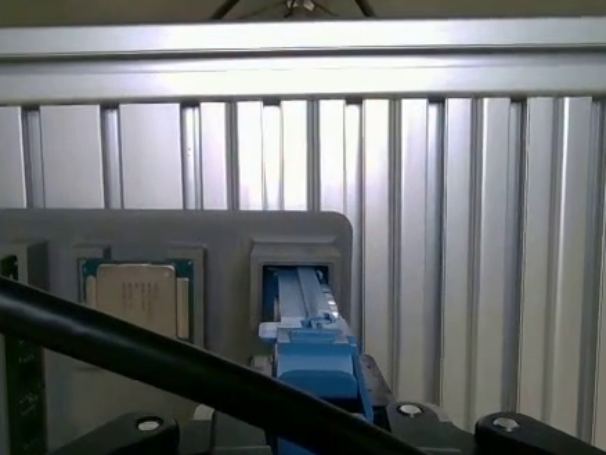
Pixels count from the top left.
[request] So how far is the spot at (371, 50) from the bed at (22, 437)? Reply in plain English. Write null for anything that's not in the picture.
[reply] null
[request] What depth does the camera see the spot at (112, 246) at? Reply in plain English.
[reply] In this image, the depth of the spot at (112, 246) is roughly 258 mm.
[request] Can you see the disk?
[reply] yes
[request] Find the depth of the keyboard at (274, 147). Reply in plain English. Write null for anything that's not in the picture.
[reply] null
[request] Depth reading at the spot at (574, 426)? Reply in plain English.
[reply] The distance between the lens and the spot at (574, 426) is 288 mm.
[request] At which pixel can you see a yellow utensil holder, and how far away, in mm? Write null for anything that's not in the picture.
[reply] null
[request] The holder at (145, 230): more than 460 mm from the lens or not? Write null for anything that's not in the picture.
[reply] no
